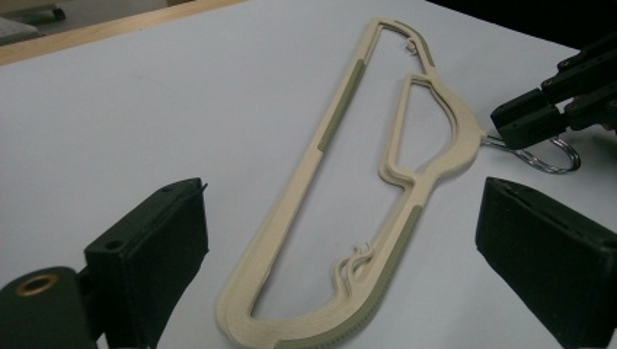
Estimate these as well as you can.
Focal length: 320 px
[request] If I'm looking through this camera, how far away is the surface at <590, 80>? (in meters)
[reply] Maybe 0.235 m.
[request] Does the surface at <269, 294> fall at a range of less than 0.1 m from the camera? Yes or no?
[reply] no
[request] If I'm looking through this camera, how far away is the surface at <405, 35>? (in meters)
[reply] 0.406 m from the camera.
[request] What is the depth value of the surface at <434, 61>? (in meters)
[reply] Estimated at 0.361 m.
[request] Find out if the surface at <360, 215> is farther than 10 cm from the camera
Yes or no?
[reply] yes
